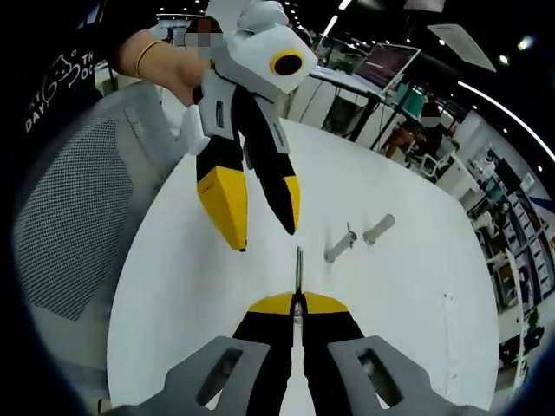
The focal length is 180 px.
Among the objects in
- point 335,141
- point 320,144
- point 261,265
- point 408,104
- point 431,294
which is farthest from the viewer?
point 408,104

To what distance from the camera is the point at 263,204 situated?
0.279 meters

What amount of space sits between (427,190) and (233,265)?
70.7cm

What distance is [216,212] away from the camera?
0.310 feet

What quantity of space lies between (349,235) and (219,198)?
165 mm

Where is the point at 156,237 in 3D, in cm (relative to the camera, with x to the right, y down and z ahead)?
(-17.4, 3.3, 19.3)

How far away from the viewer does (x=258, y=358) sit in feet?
0.149

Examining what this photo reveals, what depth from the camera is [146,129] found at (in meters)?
0.211

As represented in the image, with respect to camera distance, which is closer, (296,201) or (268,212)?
(296,201)

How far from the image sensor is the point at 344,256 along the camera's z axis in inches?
10.40

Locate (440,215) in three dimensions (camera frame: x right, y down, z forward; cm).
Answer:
(51.9, 1.2, 47.4)

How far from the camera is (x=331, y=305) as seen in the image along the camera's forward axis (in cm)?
8.6

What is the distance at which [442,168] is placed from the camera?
242.4cm

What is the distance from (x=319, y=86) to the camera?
1.587 meters

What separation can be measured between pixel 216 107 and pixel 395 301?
1.104 ft

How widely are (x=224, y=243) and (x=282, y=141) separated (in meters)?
0.148
